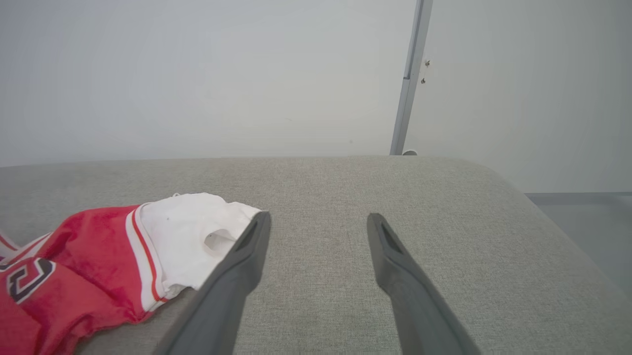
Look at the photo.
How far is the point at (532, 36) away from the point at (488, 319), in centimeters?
Looks like 64.3cm.
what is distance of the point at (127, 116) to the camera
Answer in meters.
Roughly 0.530m from the viewpoint.
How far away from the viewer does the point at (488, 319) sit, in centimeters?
Estimated at 19.7cm.
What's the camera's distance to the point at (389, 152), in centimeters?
I'd estimate 61.1cm.
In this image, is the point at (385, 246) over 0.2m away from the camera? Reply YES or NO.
NO
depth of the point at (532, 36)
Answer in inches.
That's 20.8in.
